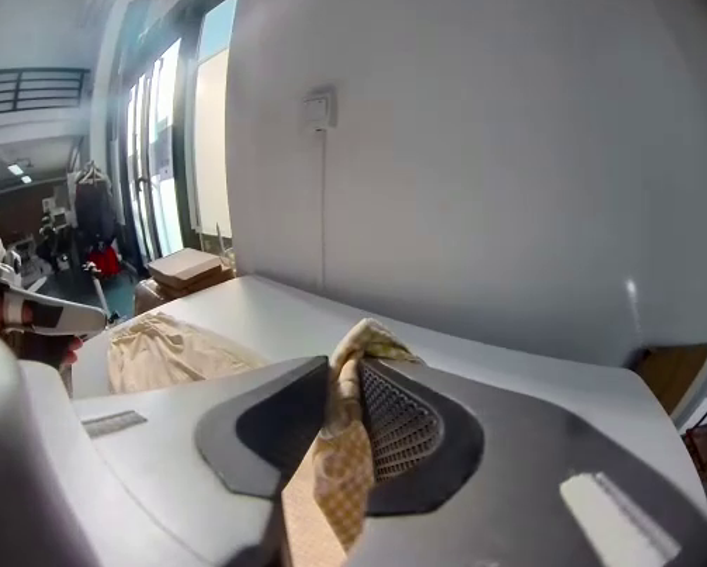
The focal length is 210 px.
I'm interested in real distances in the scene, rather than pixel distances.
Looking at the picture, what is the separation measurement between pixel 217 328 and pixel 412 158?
0.594m

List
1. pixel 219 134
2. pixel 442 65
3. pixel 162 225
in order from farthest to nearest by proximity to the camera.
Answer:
pixel 162 225, pixel 219 134, pixel 442 65

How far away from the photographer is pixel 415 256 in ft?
1.648

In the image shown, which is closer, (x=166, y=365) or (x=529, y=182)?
(x=166, y=365)

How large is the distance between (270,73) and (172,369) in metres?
0.804

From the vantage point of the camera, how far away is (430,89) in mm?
336

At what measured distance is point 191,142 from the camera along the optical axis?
1.041 metres

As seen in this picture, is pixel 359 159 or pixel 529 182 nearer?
pixel 529 182

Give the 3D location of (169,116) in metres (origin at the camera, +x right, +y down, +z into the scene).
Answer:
(-1.425, -1.230, 0.980)

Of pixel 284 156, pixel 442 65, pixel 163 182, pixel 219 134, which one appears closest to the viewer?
pixel 442 65

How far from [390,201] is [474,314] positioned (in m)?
0.350

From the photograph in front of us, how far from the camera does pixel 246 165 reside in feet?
1.907

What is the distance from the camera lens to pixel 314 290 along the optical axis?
669mm

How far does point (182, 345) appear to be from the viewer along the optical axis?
1.169ft

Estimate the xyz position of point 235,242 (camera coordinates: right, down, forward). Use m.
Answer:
(-0.432, -0.141, 0.700)

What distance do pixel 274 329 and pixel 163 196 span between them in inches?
74.34

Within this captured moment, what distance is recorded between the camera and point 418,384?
0.268 ft

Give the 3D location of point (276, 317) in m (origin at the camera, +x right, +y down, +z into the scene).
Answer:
(-0.188, 0.085, 0.502)

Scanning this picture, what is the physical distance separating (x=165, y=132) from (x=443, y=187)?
205.9cm

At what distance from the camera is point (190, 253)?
726mm

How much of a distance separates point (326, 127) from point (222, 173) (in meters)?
0.932

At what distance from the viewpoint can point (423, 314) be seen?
547 millimetres

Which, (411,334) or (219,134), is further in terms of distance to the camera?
(219,134)
